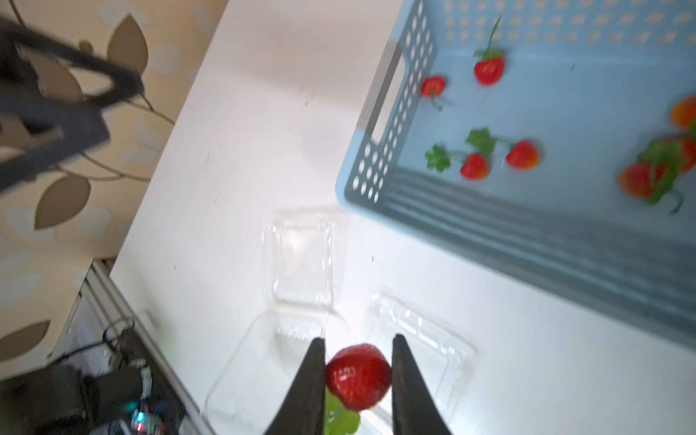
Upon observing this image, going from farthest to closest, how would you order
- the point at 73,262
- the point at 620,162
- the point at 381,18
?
the point at 73,262, the point at 381,18, the point at 620,162

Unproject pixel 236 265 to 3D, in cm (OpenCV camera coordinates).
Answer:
(-16.5, 6.8, 35.4)

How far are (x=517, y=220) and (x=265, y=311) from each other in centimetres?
30.1

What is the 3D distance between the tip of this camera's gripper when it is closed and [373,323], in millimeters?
175

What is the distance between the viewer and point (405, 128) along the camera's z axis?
0.275 meters

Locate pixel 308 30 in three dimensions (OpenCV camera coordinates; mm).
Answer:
(-66, -275, 389)

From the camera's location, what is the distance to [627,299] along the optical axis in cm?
18.4

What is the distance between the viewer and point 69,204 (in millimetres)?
482

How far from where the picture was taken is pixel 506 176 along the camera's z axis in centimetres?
23.3

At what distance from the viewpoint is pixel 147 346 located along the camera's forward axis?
409 millimetres

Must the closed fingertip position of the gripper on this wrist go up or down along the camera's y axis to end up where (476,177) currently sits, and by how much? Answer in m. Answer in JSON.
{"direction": "up", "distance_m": 0.085}

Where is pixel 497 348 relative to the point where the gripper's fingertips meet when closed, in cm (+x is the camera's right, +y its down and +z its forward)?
(12.8, 5.8, 11.7)

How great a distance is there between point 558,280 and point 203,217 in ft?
1.531

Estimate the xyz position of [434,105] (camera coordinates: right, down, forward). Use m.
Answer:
(0.096, -0.115, 0.276)

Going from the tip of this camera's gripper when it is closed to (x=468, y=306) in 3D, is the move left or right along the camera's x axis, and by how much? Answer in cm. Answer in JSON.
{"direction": "right", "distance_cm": 11.0}

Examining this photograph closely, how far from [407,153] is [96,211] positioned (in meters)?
0.648

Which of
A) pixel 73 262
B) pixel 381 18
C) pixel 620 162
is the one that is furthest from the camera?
pixel 73 262

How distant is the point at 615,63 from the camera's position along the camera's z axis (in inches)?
8.34

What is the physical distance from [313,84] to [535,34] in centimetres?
26.5

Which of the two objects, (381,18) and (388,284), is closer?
(388,284)

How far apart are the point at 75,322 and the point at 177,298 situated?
1.118 ft

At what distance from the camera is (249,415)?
299mm

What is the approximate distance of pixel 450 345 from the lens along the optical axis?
0.227 meters

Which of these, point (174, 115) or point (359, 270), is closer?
point (359, 270)

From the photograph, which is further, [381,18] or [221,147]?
[221,147]

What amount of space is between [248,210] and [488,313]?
32.5cm

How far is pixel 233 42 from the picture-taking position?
0.469 meters
